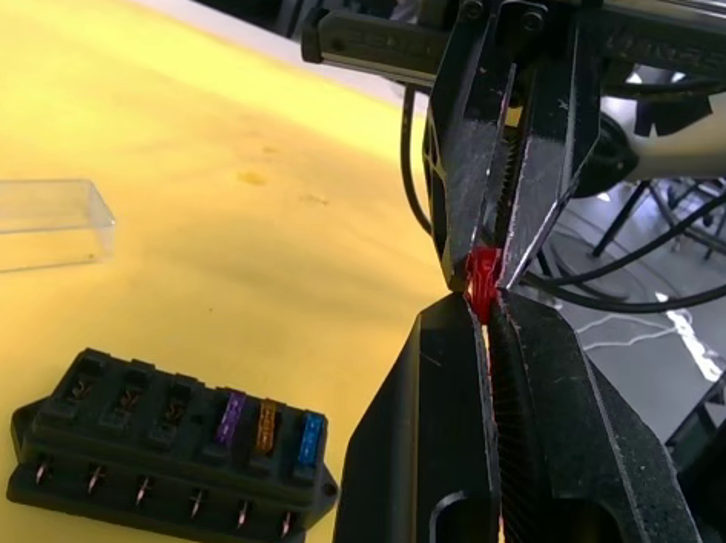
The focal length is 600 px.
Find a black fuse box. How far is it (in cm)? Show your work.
Location: (134, 445)
Edge pixels: (159, 531), (192, 378)
Size in pixels = sqrt((192 - 159)^2 + (531 - 378)^2) = 157 px
Physical size ≈ 4.8 cm
Depth = focal length * physical size / size in pixels = 600 * 4.8 / 157 = 18.3 cm
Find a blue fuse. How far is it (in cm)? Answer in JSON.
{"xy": [315, 422], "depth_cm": 21.0}
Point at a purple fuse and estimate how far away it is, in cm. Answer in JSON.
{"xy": [235, 399], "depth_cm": 20.4}
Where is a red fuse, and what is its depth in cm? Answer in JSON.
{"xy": [485, 258], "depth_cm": 9.2}
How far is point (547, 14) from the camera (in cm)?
13.4
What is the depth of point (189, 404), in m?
0.198
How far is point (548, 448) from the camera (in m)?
0.061
